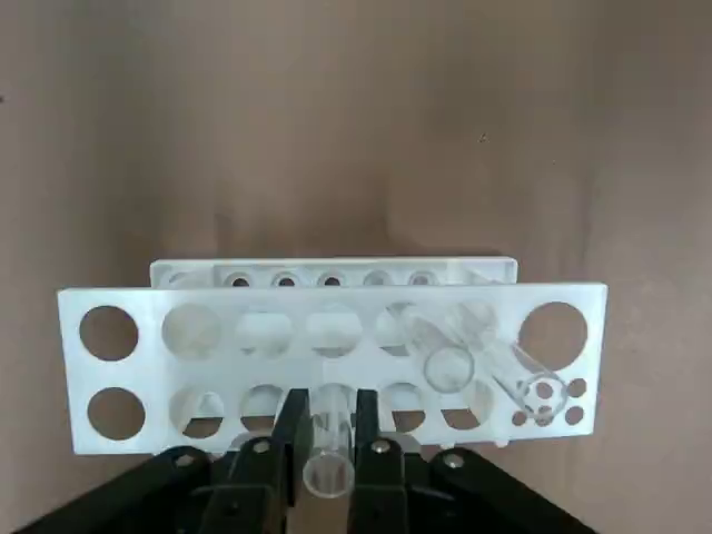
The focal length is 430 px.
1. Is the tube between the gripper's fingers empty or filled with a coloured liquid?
It looks empty, with no coloured liquid visible inside.
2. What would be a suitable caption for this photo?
A black robotic gripper works with clear tubes at a white rack on a brown surface.
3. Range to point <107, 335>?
25.8 cm.
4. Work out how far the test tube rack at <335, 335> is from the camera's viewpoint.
18.0 cm.
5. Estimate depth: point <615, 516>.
30.3 cm.
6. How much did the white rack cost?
The photo can't tell us its price.
